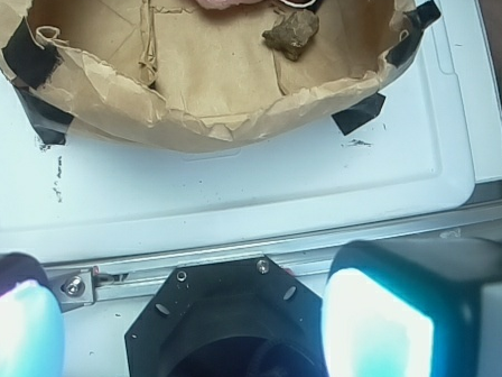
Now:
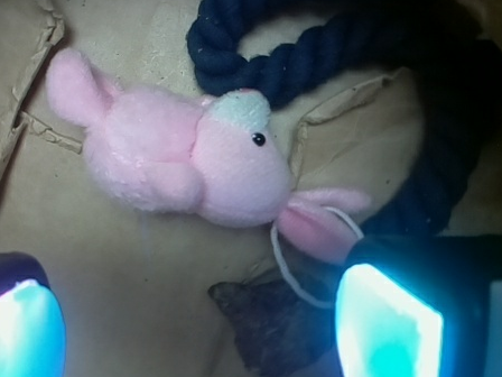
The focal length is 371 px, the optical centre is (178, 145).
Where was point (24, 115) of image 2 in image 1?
[150, 5]
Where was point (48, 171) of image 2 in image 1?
[170, 24]
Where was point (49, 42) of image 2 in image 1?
out of view
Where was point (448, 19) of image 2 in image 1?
out of view
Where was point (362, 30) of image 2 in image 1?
out of view
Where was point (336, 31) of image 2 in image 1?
out of view
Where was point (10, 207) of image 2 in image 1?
[160, 47]
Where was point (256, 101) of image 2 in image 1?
out of view
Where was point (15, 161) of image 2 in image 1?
[153, 26]
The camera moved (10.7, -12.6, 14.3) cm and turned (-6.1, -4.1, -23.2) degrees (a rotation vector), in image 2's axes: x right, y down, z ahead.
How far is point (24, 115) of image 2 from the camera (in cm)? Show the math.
In image 1: (150, 5)
Lens distortion: small
With the camera's turn undone = (150, 5) rotated by (6.1, 4.1, 23.2) degrees = (244, -36)
Parallax in x = 244 - 24 = 220 px
Pixels from centre = 244 - 178 = 66 px
Depth = (focal length * move right - pixels from centre * move ahead) / parallax = (371 * 10.7 - 66 * 14.3) / 220 = (3969.7 - 943.8) / 220 = 3025.9 / 220 = 13.8 cm
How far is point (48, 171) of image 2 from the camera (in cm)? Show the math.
In image 1: (170, 24)
Lens distortion: small
With the camera's turn undone = (170, 24) rotated by (6.1, 4.1, 23.2) degrees = (255, -9)
Parallax in x = 255 - 48 = 207 px
Pixels from centre = 255 - 178 = 77 px
Depth = (focal length * move right - pixels from centre * move ahead) / parallax = (371 * 10.7 - 77 * 14.3) / 207 = (3969.7 - 1101.1) / 207 = 2868.6 / 207 = 13.9 cm
